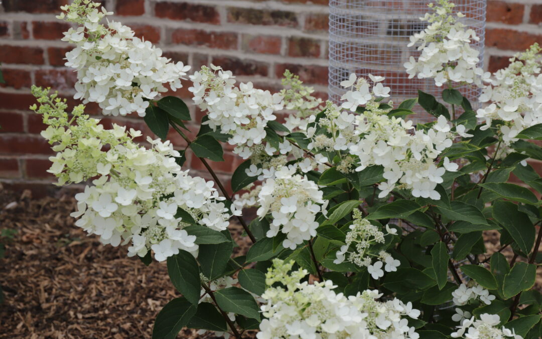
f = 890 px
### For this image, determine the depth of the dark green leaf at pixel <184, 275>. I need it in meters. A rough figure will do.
1.19 m

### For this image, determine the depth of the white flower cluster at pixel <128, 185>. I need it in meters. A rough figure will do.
1.14 m

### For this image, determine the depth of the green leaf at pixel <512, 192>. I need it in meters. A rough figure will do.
1.32 m

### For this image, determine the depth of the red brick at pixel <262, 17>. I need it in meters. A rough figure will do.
2.20 m

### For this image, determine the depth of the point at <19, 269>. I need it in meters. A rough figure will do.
2.03 m

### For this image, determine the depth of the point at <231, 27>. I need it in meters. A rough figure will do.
2.22 m

